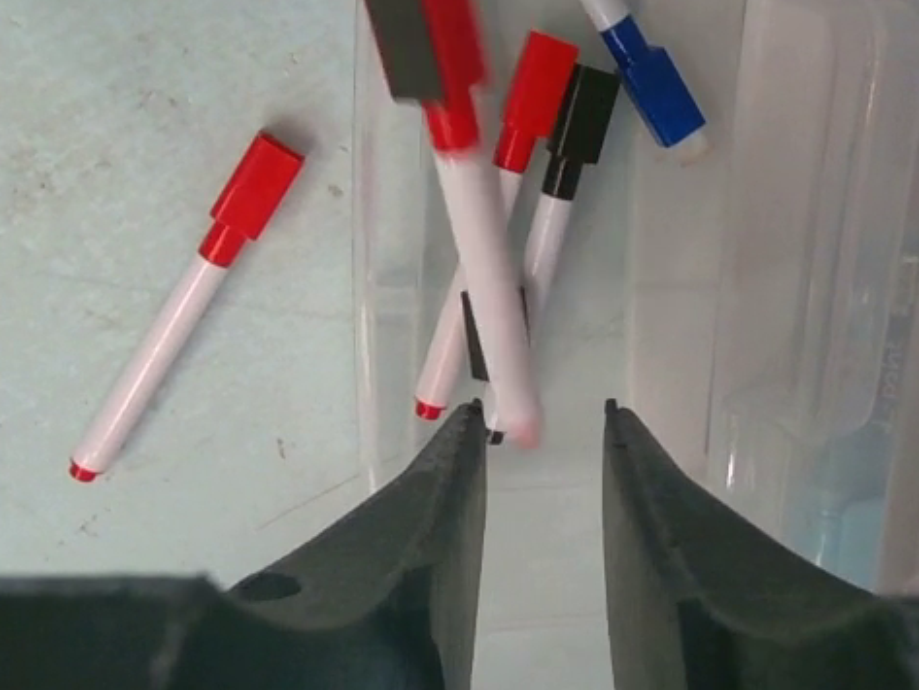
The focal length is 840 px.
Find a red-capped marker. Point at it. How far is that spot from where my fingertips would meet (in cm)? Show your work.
Where the fingertips would meet: at (544, 420), depth ≈ 14.9 cm
Red-capped marker: at (257, 187), depth ≈ 20.5 cm
Forward = object depth - fingertip depth = 20.5 - 14.9 = 5.6 cm
Right of the fingertips ≈ -7.1 cm
Down from the fingertips ≈ -5.1 cm
Total distance = √(forward² + right² + down²) = √(5.6² + (-7.1)² + (-5.1)²) = 10.4 cm
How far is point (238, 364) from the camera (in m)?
0.229
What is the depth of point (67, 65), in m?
0.197
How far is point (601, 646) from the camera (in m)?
0.290
